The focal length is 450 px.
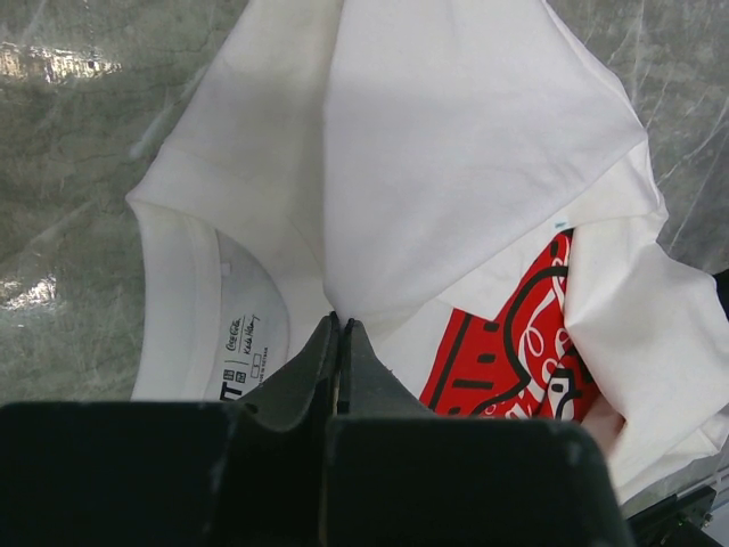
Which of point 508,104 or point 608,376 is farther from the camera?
point 608,376

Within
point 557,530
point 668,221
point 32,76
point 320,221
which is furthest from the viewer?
point 668,221

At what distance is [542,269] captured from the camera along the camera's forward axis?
0.283 metres

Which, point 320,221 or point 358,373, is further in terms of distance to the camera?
point 320,221

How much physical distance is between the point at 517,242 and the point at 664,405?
15.0 cm

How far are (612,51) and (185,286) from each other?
268 mm

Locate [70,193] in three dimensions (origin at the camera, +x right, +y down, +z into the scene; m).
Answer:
(-0.105, -0.030, 0.159)

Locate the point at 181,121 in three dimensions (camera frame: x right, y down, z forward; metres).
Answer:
(-0.068, -0.059, 0.167)

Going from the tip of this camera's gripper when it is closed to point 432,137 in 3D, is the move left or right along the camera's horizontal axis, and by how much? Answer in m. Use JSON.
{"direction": "right", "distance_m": 0.036}

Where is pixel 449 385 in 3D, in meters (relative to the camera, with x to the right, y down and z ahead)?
(0.054, 0.068, 0.279)

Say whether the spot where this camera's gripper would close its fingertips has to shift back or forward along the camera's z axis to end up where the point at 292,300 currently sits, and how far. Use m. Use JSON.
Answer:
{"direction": "forward", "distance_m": 0.063}

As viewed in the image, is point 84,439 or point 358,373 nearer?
point 84,439

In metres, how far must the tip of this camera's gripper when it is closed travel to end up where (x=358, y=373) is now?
0.054

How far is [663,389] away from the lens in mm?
283

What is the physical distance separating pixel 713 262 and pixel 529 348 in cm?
22.5

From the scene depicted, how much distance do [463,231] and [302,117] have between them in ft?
0.282

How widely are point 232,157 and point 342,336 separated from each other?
0.317 feet

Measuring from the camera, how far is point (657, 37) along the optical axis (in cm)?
27.0

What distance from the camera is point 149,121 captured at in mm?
163

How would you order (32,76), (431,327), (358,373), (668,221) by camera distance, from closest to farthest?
(358,373), (32,76), (431,327), (668,221)

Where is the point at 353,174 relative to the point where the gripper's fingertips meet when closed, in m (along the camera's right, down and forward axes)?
(0.002, -0.060, 0.037)

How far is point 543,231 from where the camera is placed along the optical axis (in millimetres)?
264

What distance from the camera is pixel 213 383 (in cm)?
20.7

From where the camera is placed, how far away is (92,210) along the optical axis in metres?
0.164

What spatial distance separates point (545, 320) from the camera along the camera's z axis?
302 millimetres

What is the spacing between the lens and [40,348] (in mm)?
170

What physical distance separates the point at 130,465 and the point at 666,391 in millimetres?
334
